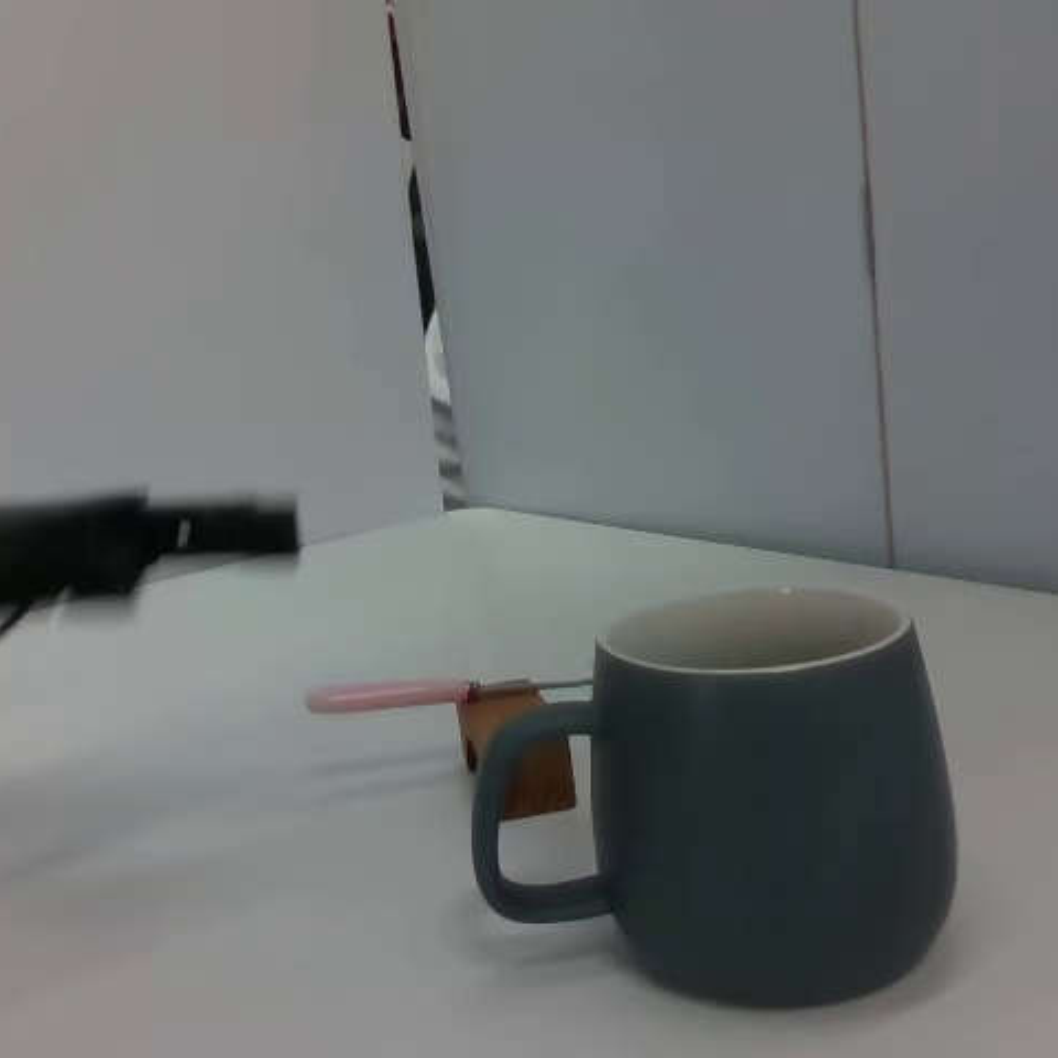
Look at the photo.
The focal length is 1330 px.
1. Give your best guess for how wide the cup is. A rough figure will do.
About 120 millimetres.
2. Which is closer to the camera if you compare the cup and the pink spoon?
The cup is closest.
